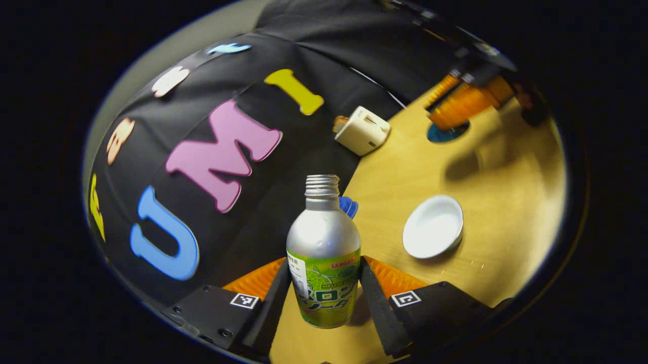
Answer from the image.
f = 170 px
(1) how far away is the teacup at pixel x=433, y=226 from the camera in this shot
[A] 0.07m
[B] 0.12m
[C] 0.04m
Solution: [B] 0.12m
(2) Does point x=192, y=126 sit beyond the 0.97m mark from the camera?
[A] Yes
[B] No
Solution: [B] No
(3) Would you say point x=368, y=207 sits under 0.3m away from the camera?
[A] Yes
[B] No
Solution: [B] No
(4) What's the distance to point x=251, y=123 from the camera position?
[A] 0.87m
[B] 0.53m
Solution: [B] 0.53m
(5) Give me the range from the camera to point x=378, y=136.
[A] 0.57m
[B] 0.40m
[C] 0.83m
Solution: [A] 0.57m
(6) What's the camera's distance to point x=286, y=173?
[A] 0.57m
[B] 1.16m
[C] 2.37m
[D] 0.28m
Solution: [A] 0.57m
